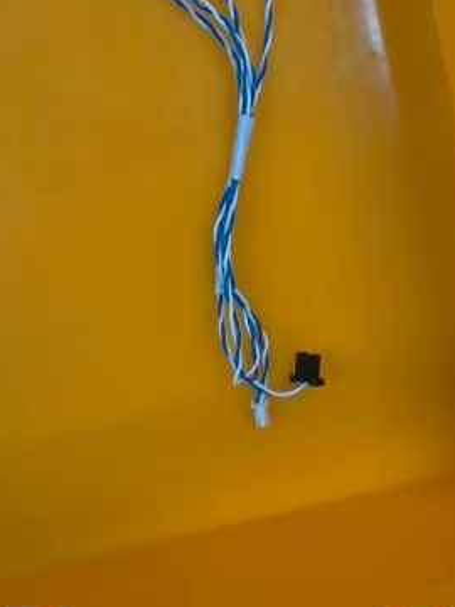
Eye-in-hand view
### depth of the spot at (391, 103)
~208 mm

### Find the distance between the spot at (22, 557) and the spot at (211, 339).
~107 mm

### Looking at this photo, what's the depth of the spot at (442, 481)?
~232 mm

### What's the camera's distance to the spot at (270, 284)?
~220 mm

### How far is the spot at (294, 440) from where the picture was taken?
~231 mm

